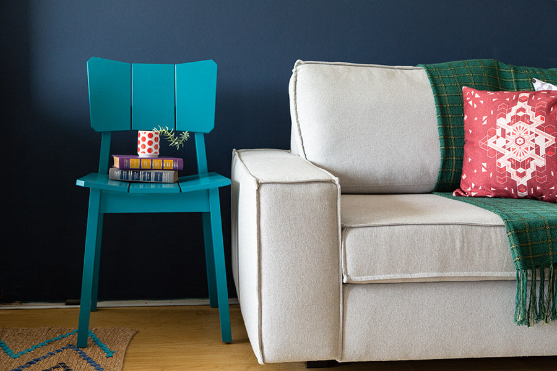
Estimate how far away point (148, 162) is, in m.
1.504
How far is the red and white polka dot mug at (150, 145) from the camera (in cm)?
155.1
